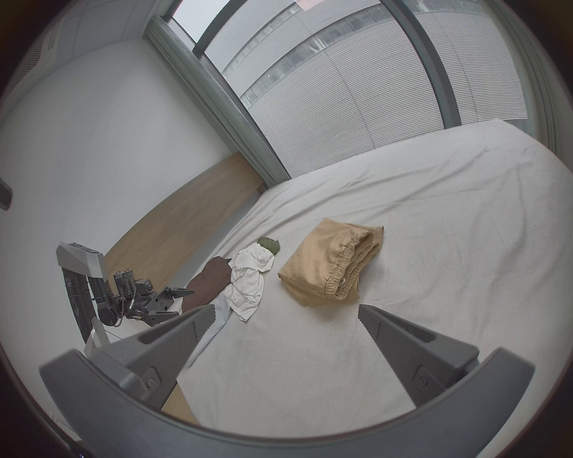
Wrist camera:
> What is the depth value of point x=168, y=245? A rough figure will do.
84 centimetres
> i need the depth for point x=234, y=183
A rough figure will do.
125 centimetres
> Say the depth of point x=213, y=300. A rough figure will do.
52 centimetres
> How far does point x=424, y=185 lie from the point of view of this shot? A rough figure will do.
38 centimetres
